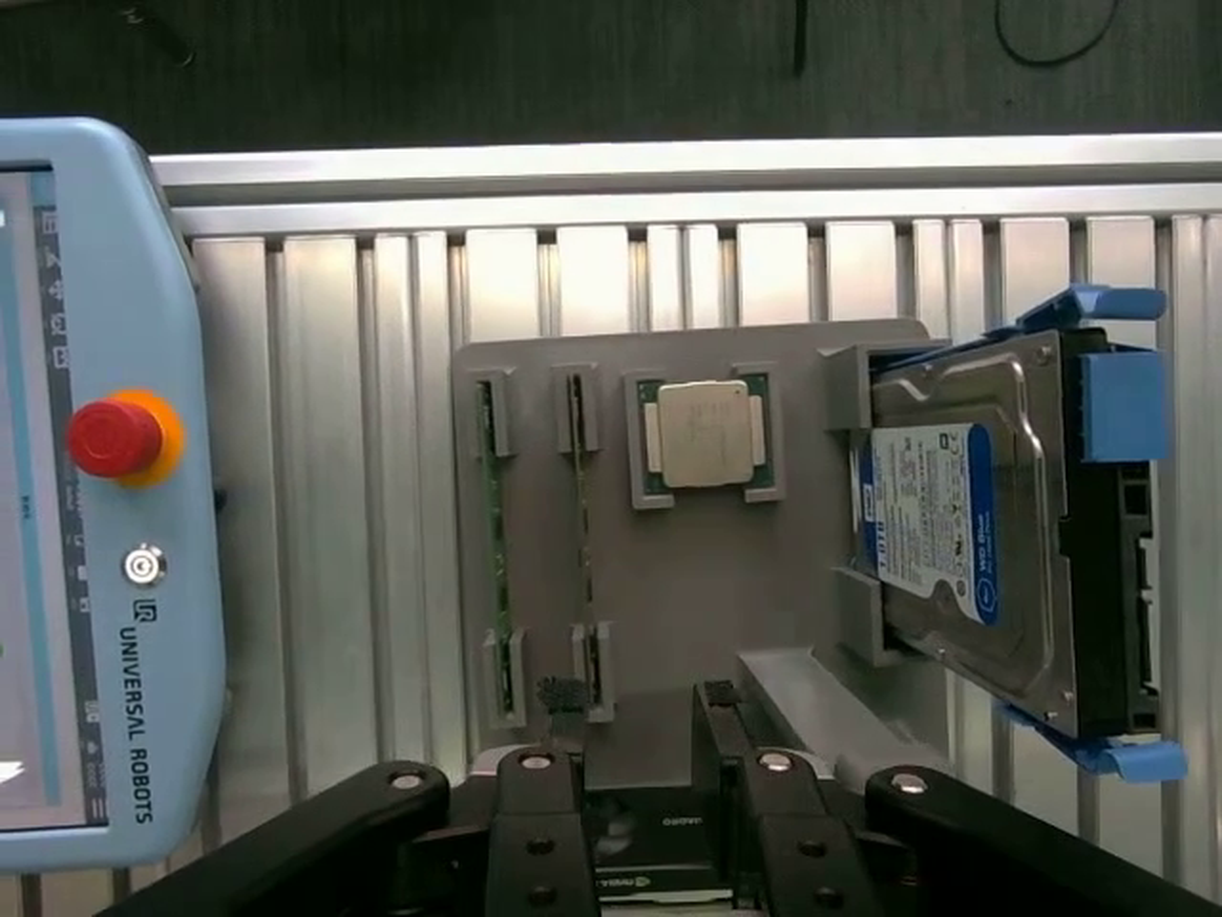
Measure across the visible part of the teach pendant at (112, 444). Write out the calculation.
True size ~ 29.2 cm
Edges: (112, 127), (112, 866)
Apparent size = 866 - 127 = 739 px
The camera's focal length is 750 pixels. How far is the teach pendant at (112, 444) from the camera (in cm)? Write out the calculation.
Depth = focal length * true size / apparent size = 750 * 29.2 / 739 = 29.6 cm
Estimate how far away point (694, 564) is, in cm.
32.7
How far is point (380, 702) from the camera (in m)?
0.333
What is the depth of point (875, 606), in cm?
29.3
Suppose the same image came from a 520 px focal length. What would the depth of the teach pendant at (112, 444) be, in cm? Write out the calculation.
Depth = focal length * true size / apparent size = 520 * 29.2 / 739 = 20.5 cm
